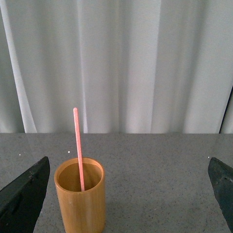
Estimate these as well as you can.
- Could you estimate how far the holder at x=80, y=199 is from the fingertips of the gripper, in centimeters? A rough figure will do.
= 21
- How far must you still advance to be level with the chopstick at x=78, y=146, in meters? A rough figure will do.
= 0.18
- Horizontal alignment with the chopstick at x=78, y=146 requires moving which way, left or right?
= left
